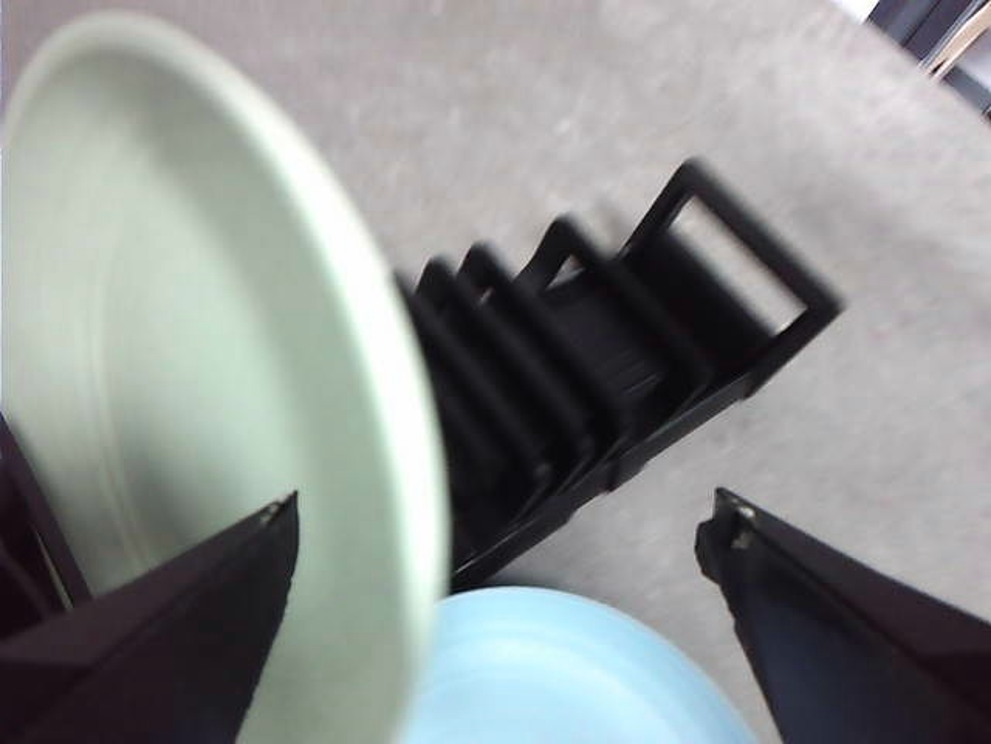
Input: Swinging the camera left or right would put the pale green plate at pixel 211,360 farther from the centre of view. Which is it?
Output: right
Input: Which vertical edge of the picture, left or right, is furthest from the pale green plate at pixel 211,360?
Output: right
